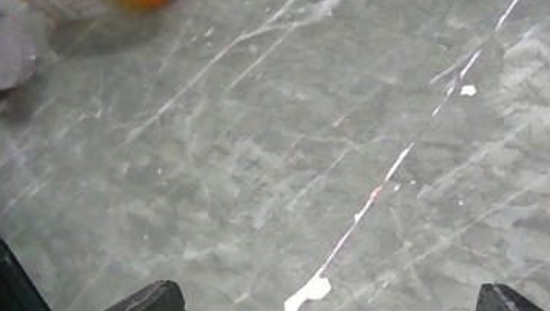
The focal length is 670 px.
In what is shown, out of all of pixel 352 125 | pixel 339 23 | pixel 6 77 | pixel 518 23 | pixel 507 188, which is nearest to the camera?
pixel 507 188

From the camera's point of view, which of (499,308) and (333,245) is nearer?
(499,308)

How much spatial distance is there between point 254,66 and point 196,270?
0.435 feet

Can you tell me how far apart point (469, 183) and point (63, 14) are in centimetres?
35.8

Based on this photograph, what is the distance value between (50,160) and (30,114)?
0.06 metres

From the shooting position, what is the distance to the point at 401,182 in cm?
33.3

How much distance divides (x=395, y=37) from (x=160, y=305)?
0.27 meters

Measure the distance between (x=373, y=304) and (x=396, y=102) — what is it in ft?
0.36

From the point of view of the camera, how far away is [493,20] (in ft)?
1.12

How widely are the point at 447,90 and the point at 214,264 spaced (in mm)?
162

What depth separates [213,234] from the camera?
394 mm

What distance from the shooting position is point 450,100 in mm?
336

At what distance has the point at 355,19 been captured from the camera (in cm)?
39.9

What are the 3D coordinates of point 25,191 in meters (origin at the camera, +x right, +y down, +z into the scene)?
(-0.185, 0.029, 0.526)

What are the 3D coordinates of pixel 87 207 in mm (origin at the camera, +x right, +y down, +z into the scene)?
(-127, 36, 474)

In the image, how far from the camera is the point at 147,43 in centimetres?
51.1

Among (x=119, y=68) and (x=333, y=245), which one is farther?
(x=119, y=68)

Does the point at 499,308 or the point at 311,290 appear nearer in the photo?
the point at 499,308

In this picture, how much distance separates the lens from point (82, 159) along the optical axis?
0.50 meters

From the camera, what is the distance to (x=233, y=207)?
1.289 ft

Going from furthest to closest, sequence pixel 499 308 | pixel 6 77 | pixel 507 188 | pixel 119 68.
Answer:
pixel 6 77 > pixel 119 68 > pixel 507 188 > pixel 499 308

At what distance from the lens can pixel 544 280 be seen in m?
0.27

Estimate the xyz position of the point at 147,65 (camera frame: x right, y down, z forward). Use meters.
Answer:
(-0.089, -0.063, 0.501)
